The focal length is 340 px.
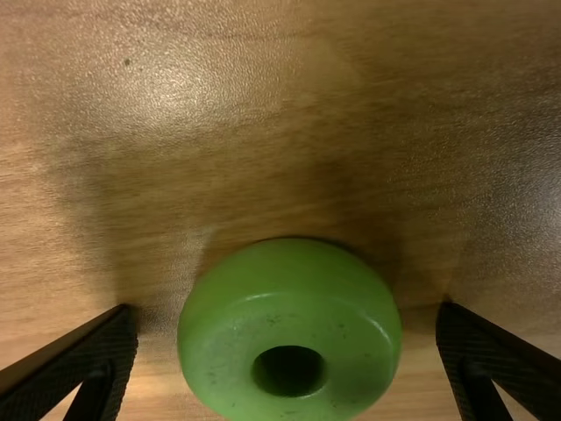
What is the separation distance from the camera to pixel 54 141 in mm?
70

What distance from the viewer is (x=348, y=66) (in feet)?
0.206

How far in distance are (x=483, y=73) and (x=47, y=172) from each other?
0.090 m

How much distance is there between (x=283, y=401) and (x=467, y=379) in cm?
4.1

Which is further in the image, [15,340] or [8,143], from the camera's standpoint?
[15,340]

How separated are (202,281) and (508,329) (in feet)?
0.285

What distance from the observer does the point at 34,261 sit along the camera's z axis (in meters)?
0.085

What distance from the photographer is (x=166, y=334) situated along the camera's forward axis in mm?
98

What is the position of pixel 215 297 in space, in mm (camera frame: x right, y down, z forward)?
(-14, 18, 69)

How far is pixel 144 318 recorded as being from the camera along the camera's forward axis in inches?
3.73

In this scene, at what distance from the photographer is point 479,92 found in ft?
0.213

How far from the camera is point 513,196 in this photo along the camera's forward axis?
0.250 ft

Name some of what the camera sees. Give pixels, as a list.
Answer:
- light green ring (289, 303)

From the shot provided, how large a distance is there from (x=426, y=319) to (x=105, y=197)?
8.8cm

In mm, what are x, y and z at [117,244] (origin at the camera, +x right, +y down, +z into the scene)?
(-40, 9, 82)

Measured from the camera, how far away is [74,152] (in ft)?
0.233

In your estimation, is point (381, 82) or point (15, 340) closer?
point (381, 82)
